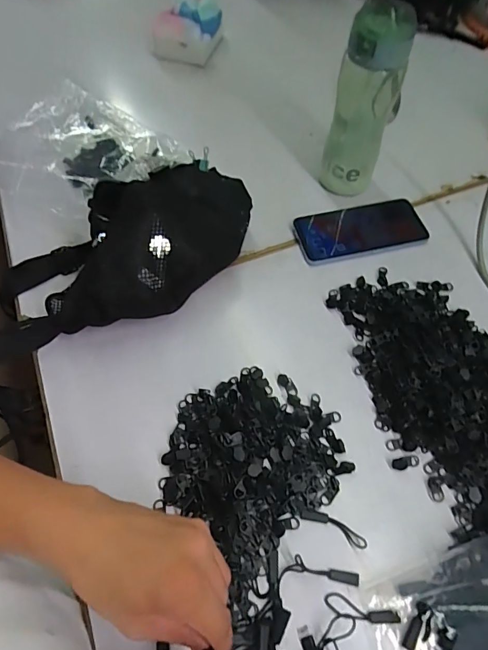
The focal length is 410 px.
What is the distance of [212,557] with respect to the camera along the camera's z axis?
9.74 inches

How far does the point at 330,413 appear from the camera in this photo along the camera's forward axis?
1.322 ft

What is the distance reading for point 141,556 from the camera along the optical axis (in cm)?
23.8

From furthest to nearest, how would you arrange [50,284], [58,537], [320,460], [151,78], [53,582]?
[151,78] → [50,284] → [320,460] → [53,582] → [58,537]

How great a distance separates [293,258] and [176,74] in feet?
1.725

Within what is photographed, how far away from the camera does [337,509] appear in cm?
35.7

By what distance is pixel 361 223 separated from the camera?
520mm

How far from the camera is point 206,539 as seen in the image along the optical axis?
25.0 centimetres

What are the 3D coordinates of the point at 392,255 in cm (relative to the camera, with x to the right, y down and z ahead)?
(18.2, -8.4, 50.0)

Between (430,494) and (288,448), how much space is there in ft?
0.441

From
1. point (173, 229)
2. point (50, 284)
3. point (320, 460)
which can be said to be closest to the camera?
point (320, 460)

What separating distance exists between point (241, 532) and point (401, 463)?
0.529 ft

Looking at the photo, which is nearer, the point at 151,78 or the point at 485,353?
the point at 485,353

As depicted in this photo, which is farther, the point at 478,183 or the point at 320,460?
the point at 478,183

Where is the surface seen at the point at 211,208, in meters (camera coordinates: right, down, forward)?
(-0.034, -0.123, 0.437)

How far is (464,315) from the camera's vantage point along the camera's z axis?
1.511ft

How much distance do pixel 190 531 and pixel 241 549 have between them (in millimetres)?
105

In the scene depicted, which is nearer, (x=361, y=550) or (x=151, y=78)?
(x=361, y=550)

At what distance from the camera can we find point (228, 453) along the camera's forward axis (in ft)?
1.208

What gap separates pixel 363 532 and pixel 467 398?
15.9cm

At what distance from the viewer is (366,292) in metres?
0.473

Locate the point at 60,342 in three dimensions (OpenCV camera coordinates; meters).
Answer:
(-0.183, 0.018, 0.413)
